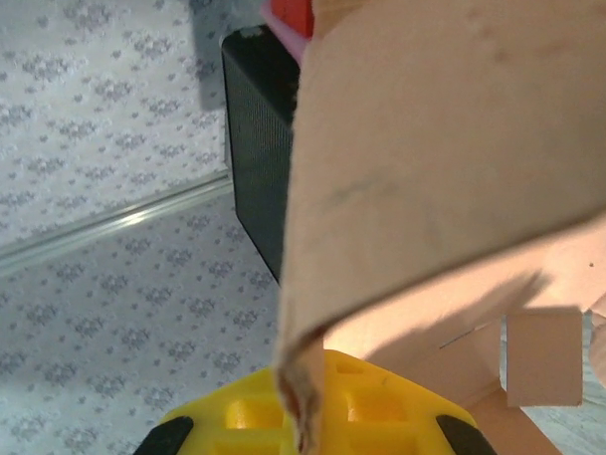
Input: Between pixel (292,46) and pixel (173,62), how much farther out is the latter, in inches?
Output: 8.9 inches
Input: Say the depth of pixel (32,271). Give it in inches.
Output: 29.2 inches
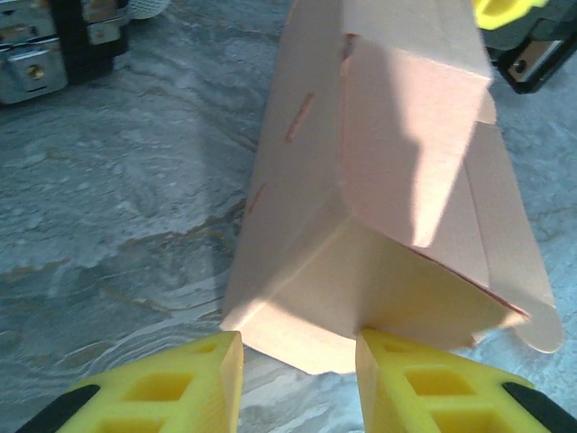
Input: Between pixel (434,22) and pixel (99,245), how much farther out is the latter, in inches?
Output: 1.8 inches
Input: Say the depth of pixel (59,61). Give it in inches.
Output: 5.7 inches
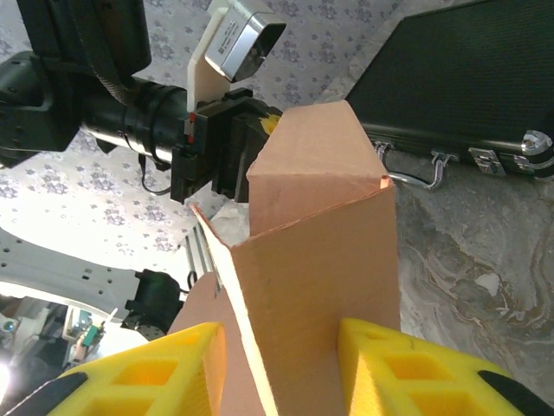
Input: Between pixel (325,371) and pixel (454,270), how much farther out is the latter, in inches?
Output: 9.5 inches
Input: Say the depth of pixel (277,348). Give it in inches.
Output: 3.3 inches
